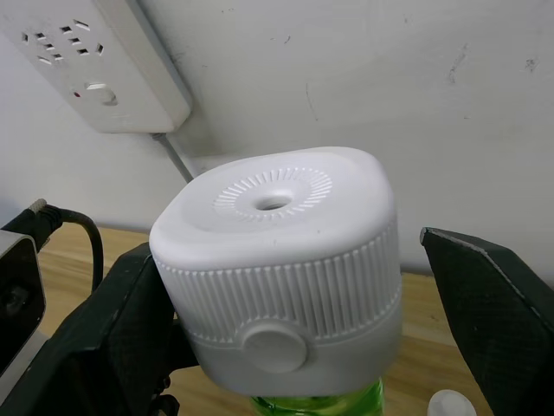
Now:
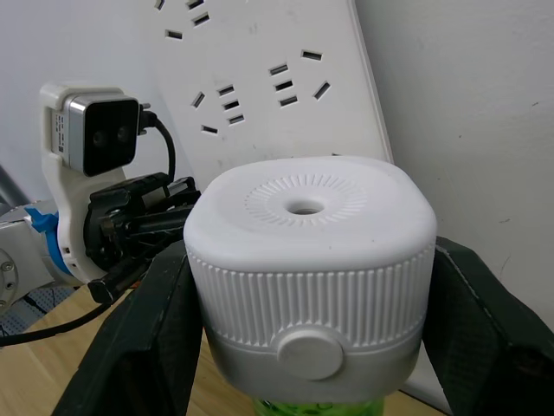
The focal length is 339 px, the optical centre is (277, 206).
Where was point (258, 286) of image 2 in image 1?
moved
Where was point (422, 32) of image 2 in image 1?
out of view
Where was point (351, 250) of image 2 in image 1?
moved
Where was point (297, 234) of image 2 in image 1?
moved
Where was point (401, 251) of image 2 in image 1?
moved
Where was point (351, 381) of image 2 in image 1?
moved
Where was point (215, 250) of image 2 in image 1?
moved
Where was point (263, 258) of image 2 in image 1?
moved
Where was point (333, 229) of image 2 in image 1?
moved
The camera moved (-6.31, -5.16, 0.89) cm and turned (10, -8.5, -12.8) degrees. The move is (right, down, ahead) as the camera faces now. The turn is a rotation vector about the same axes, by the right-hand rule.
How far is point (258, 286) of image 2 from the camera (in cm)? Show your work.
In image 1: it moved, so can't triangulate
Depth by eye ≈ 6.4 cm
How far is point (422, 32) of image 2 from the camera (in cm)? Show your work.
In image 1: out of view, so can't triangulate
Depth by eye ≈ 18.4 cm
